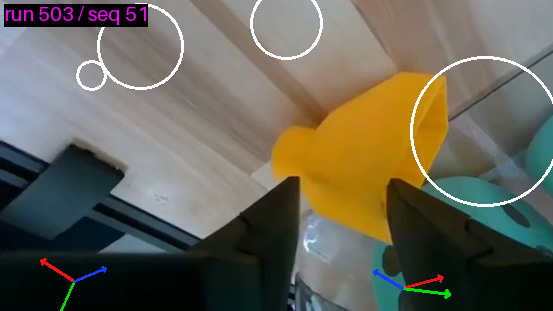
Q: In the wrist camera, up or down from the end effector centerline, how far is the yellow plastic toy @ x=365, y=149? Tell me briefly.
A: 0.9 centimetres up in the tool frame.
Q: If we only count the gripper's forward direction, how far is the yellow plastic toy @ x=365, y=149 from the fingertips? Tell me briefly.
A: Roughly 1.4 centimetres ahead of the tips.
